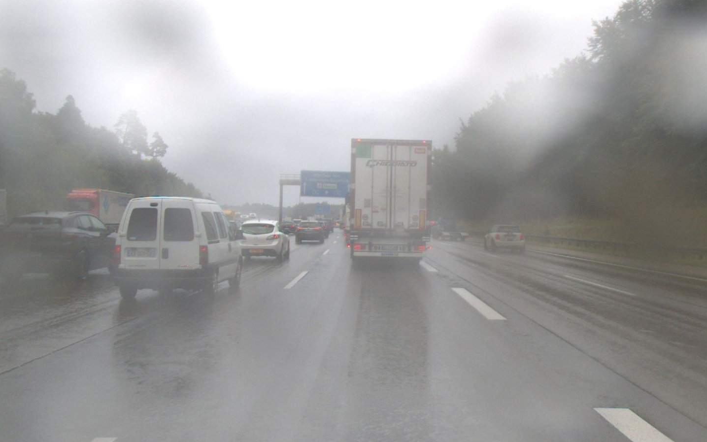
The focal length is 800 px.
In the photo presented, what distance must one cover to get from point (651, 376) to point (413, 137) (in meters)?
18.1

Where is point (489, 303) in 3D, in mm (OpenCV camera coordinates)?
(2555, 1474, 14851)

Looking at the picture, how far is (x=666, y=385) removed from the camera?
24.4 feet

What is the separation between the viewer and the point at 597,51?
224 ft

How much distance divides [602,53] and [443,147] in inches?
1882

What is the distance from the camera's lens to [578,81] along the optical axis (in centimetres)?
7304

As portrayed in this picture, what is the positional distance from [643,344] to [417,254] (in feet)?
51.6

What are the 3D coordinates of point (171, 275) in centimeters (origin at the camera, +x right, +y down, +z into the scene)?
(-329, 93, 1461)

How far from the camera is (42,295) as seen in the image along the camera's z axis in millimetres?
18321

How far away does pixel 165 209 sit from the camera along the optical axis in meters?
14.7

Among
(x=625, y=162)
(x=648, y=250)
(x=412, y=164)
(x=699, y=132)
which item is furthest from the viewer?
(x=625, y=162)

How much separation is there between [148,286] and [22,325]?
17.2ft

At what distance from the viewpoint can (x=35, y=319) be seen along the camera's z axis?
59.8ft

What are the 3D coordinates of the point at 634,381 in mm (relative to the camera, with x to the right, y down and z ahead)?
(2730, 1485, 7604)

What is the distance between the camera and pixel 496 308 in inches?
550

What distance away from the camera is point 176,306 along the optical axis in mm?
14521

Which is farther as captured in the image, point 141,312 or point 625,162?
point 625,162

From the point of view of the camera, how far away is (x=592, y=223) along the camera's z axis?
57.4m

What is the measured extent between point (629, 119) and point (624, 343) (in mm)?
57701

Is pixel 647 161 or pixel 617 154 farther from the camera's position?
pixel 617 154

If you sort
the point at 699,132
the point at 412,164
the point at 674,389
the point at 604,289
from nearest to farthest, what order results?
the point at 674,389 < the point at 604,289 < the point at 412,164 < the point at 699,132

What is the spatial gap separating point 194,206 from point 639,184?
60968 millimetres

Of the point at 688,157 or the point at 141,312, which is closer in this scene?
the point at 141,312
